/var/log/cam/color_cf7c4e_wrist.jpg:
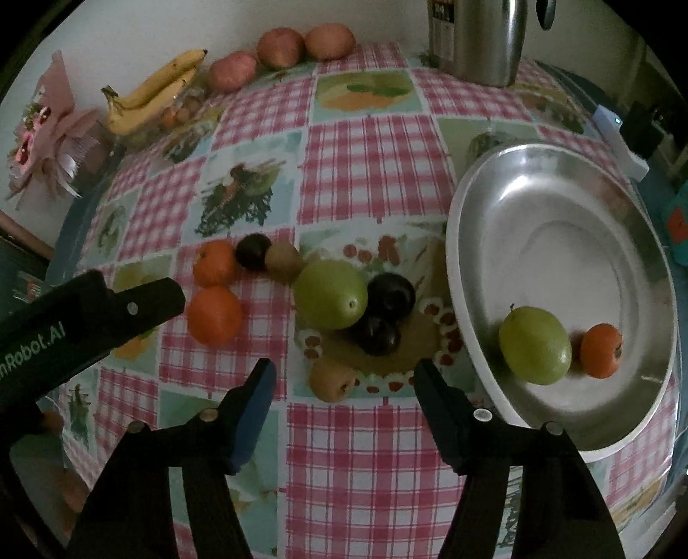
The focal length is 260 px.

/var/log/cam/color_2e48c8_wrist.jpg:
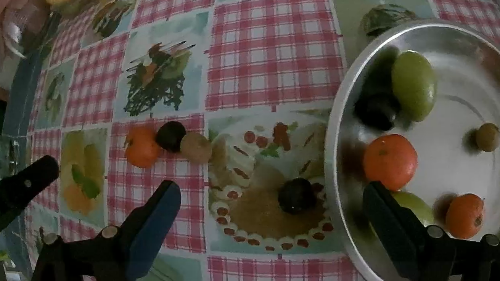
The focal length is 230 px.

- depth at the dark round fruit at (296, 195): 15.3 cm.
